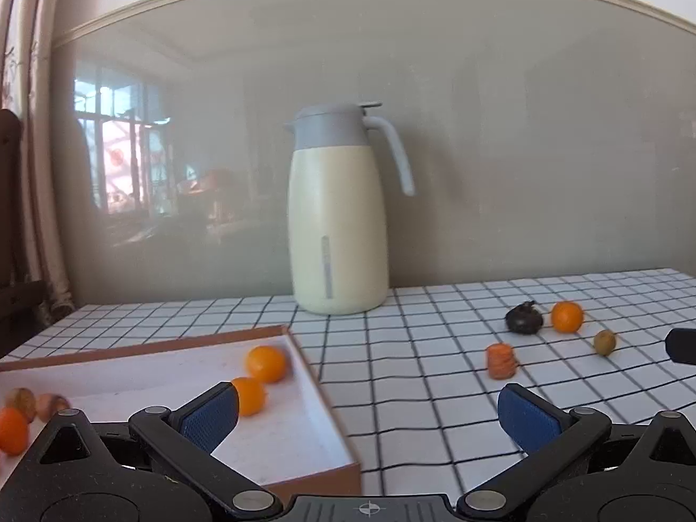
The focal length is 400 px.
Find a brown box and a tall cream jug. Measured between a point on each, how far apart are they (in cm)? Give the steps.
Brown box: at (291, 447), depth: about 26.1 cm
Tall cream jug: at (336, 208), depth: about 48.5 cm
Difference across the image: about 21.3 cm
Depth difference = 48.5 - 26.1 = 22.4 cm
Distance = sqrt(difference across the image^2 + depth difference^2) = sqrt(21.3^2 + 22.4^2) = 30.9 cm
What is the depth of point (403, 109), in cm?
58.7
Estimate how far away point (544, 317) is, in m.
0.465
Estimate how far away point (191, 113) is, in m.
0.576
